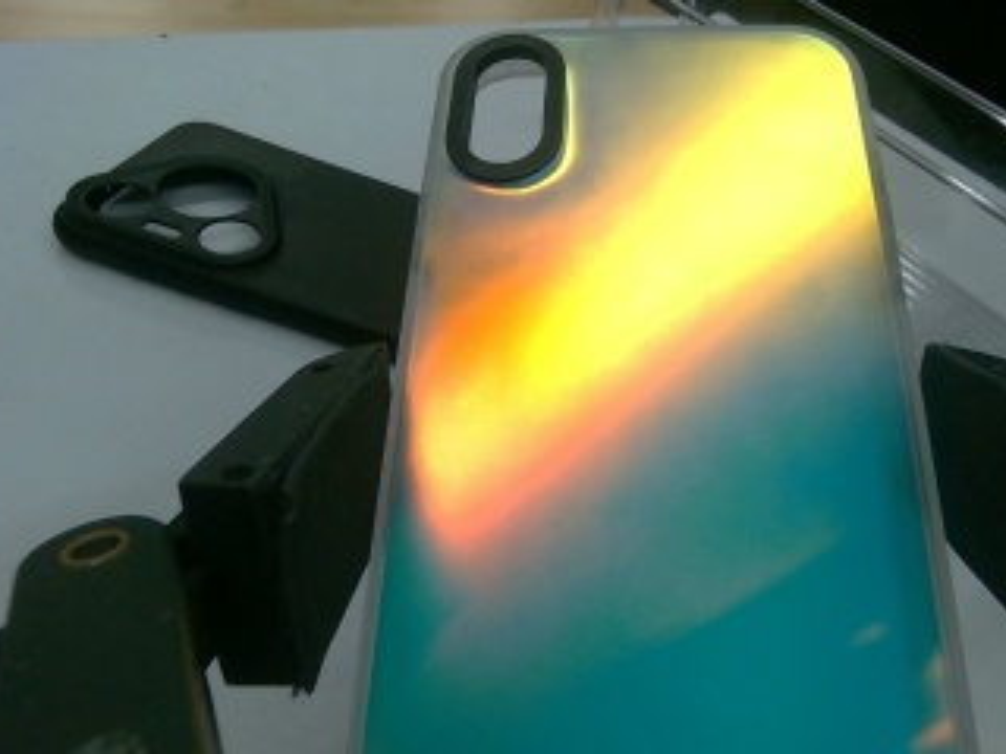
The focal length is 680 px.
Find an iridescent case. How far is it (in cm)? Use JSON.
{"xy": [658, 573], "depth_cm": 7.3}
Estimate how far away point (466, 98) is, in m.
0.098
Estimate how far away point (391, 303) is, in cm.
21.0
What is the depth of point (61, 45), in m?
0.277
